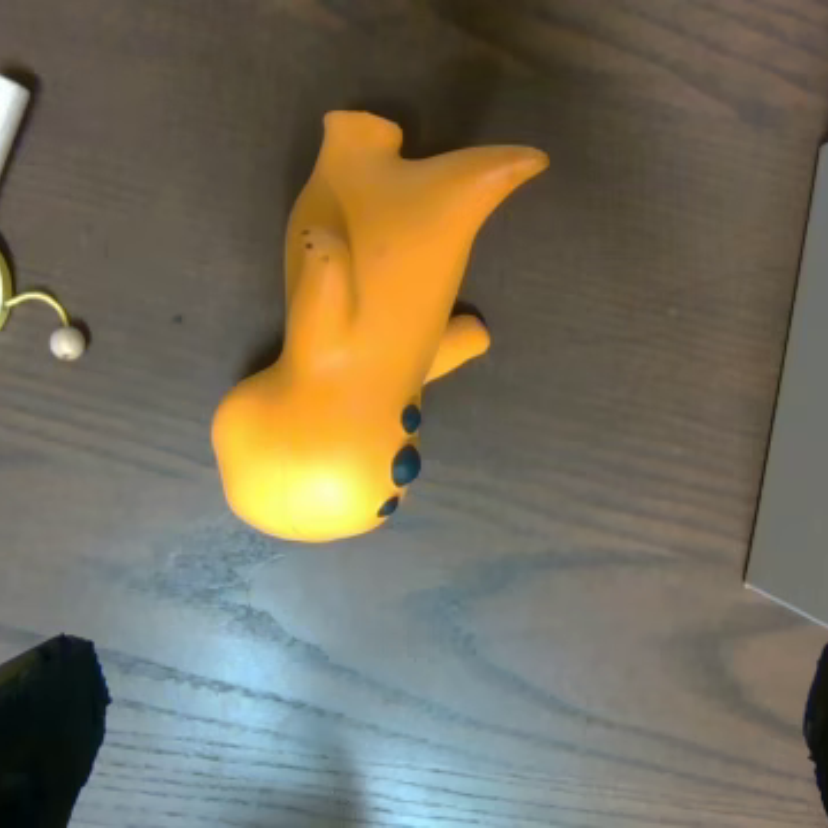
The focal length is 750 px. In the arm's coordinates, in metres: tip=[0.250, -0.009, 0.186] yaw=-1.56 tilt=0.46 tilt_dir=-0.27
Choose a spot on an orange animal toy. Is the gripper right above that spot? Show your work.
Orange animal toy: pixel (318, 417)
Spot straight below the gripper: (379, 515)
Offset right in the picture ≈ -0.020 m
Offset up in the picture ≈ 0.031 m
Picture right, in the arm's axes = (cos(yaw), sin(yaw)) = (cos(-1.56), sin(-1.56)) = (0.011, -1.000)
Picture up, in the arm's axes = (-sin(yaw), cos(yaw)) = (1.000, 0.011)
Move = offset right · picture right + offset up · picture up = -0.020 · (0.011, -1.000) + 0.031 · (1.000, 0.011) = (0.031, 0.020) m
New position = tip + move = (0.250, -0.009) + (0.031, 0.020) = (0.281, 0.011) m
Distance to move = √(0.031² + 0.020²) = 0.037 m
Lined up (within 0.02 m)? 0.037 ≥ 0.02, so no
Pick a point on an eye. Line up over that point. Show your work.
Eye: pixel (405, 461)
Spot straight below the gripper: (379, 515)
Offset right in the picture ≈ 0.008 m
Offset up in the picture ≈ 0.018 m
Picture right, in the arm's axes = (cos(yaw), sin(yaw)) = (cos(-1.56), sin(-1.56)) = (0.011, -1.000)
Picture up, in the arm's axes = (-sin(yaw), cos(yaw)) = (1.000, 0.011)
Move = offset right · picture right + offset up · picture up = 0.008 · (0.011, -1.000) + 0.018 · (1.000, 0.011) = (0.018, -0.008) m
New position = tip + move = (0.250, -0.009) + (0.018, -0.008) = (0.268, -0.017) m
Distance to move = √(0.018² + (-0.008)²) = 0.01970 m
Already lined up (within 0.02 m)? 0.01970 < 0.02, so yes
